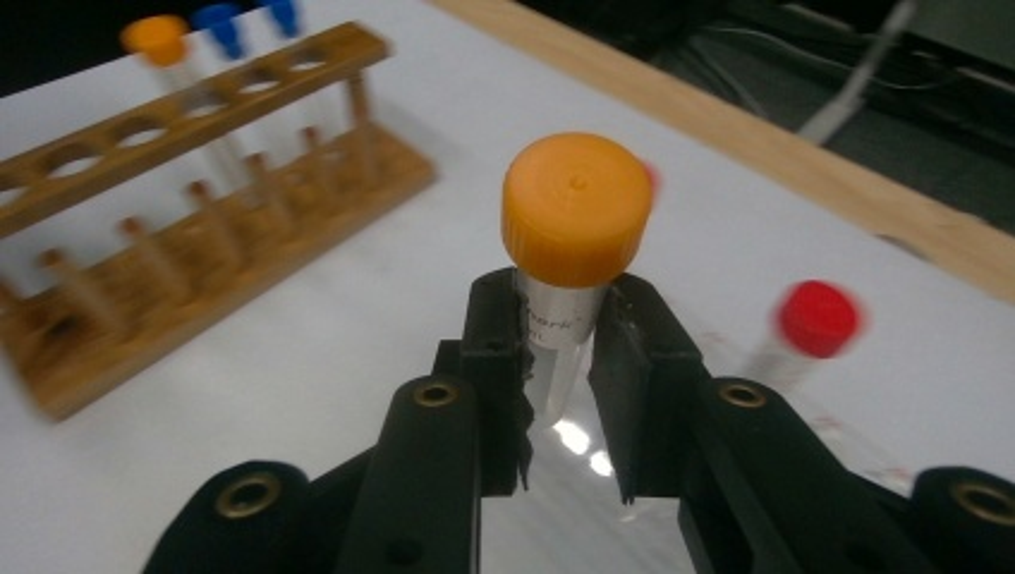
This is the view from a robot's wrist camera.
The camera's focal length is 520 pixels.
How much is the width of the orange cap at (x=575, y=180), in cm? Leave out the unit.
1.6
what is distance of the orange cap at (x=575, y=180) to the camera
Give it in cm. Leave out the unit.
5.8
